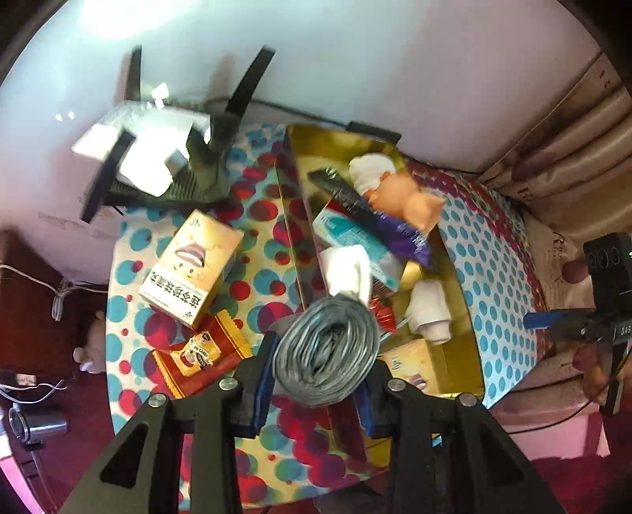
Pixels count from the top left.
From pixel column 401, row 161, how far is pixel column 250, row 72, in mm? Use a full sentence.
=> The 3D distance between pixel column 401, row 161 and pixel column 250, row 72 comes to 229 mm.
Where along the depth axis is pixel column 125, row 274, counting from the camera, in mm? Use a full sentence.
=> The estimated depth of pixel column 125, row 274 from the camera is 180 mm.
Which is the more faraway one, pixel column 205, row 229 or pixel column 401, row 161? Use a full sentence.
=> Checking pixel column 205, row 229 against pixel column 401, row 161, the farther from the camera turns out to be pixel column 401, row 161.
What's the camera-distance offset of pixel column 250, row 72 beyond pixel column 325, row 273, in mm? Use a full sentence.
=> From the camera, pixel column 250, row 72 is more distant than pixel column 325, row 273 by 29 mm.
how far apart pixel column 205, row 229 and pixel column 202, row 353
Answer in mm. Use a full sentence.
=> The distance of pixel column 205, row 229 from pixel column 202, row 353 is about 103 mm.
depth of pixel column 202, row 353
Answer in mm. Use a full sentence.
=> Measured from the camera, pixel column 202, row 353 is 169 mm away.
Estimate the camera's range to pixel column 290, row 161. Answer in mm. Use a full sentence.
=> Pixel column 290, row 161 sits 240 mm from the camera.
